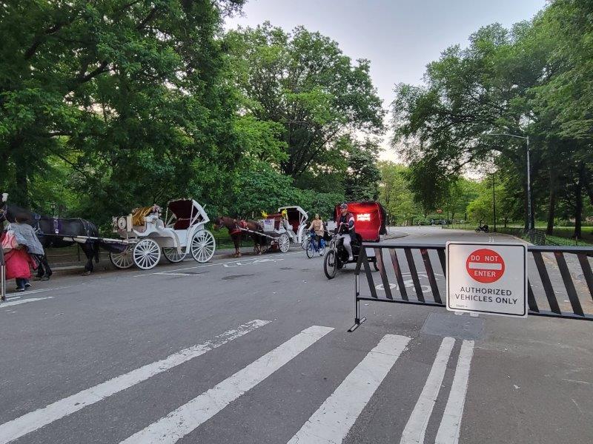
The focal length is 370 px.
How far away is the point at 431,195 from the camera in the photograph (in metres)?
44.2

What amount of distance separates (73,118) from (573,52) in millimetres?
20531

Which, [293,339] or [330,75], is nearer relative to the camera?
[293,339]

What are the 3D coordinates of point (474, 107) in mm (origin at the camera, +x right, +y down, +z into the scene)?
(17990, -11605, 37250)

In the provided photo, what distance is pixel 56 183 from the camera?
1922cm

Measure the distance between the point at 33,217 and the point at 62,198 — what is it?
13.3m

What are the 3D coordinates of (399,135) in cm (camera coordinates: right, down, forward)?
(1188, -1008, 4253)

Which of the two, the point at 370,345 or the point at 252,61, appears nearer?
the point at 370,345

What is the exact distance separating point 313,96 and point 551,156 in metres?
19.8

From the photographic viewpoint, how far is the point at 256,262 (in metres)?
14.7

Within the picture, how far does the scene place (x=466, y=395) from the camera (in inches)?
130

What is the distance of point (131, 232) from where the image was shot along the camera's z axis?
12.6 m

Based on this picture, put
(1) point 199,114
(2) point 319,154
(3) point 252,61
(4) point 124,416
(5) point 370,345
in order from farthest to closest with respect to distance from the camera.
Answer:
1. (2) point 319,154
2. (3) point 252,61
3. (1) point 199,114
4. (5) point 370,345
5. (4) point 124,416

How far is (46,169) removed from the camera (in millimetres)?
13883

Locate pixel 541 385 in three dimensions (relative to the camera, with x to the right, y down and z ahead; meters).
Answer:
(2.32, 1.56, 3.49)

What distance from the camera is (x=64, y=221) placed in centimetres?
1116

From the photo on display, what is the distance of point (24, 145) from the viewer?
12.0 metres

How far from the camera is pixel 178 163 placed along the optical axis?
15109 mm

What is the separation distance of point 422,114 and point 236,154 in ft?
100

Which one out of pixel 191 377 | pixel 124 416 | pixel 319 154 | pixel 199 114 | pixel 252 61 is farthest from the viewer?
pixel 319 154

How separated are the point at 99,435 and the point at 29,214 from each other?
28.2 feet

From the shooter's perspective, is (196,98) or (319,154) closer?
(196,98)

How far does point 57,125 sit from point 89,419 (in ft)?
36.7
